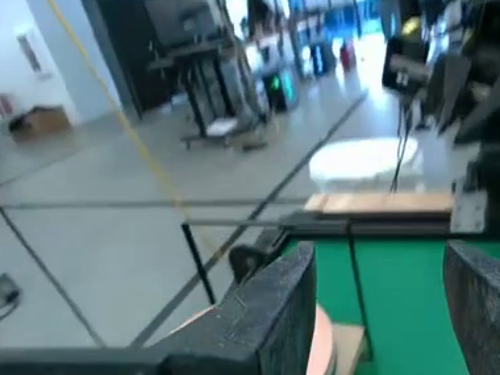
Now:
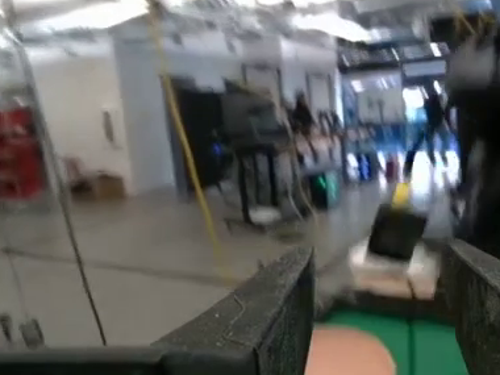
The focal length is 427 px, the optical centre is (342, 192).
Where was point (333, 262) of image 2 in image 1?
[297, 166]
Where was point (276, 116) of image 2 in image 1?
[214, 16]
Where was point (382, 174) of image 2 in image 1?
[338, 64]
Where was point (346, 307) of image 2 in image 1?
[297, 234]
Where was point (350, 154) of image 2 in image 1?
[302, 47]
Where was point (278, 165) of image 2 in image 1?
[226, 71]
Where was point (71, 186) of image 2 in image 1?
[8, 125]
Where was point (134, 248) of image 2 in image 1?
[93, 181]
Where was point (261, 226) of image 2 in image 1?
[221, 141]
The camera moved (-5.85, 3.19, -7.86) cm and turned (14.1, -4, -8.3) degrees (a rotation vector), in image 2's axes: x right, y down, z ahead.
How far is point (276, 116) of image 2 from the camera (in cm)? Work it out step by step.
Match in image 1: (214, 16)
Lens distortion: small
Corrected for the turn = (214, 16) rotated by (-14.1, 4, 8.3) degrees = (271, 118)
Shift in x = 271 - 276 = -5 px, too small to triangulate
Estimated depth ≈ 480.3 cm
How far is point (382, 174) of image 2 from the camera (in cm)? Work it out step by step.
Match in image 1: (338, 64)
Lens distortion: small
Corrected for the turn = (338, 64) rotated by (-14.1, 4, 8.3) degrees = (378, 175)
Shift in x = 378 - 382 = -4 px, too small to triangulate
Estimated depth ≈ 573.1 cm
